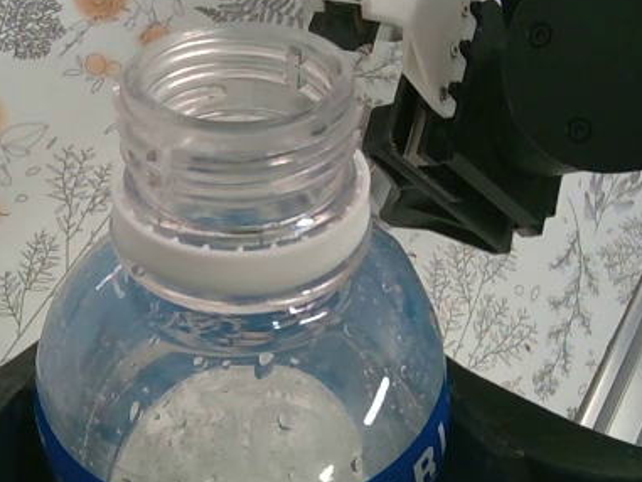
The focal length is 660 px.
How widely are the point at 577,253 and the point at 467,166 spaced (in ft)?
0.688

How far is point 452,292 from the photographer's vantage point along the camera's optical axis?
15.84 inches

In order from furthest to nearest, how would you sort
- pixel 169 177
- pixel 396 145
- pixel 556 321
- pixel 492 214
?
pixel 556 321 → pixel 492 214 → pixel 396 145 → pixel 169 177

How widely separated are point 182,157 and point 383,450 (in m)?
0.047

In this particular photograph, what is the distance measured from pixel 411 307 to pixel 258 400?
0.100ft

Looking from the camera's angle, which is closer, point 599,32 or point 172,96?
point 172,96

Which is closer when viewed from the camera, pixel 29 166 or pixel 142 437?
pixel 142 437

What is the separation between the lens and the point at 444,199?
0.293 m

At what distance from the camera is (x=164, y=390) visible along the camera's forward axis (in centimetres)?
8.9

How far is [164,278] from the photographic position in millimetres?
87

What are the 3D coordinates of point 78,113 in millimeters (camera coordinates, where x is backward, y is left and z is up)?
(-344, 131, 69)

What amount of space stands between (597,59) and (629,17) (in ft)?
0.037

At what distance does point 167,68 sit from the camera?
0.091 meters

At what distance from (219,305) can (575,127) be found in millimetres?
128

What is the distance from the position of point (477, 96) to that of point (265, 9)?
0.187 m

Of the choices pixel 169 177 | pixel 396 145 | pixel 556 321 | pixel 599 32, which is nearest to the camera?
pixel 169 177

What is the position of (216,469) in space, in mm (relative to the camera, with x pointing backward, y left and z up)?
(-85, 14, -30)

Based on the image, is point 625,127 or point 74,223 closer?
point 625,127

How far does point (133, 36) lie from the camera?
1.200ft

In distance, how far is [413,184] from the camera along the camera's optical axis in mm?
290

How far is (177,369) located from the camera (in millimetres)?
90

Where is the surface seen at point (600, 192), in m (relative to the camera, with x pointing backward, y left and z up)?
(-0.462, -0.183, 0.032)

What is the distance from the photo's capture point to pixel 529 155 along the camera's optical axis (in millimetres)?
264
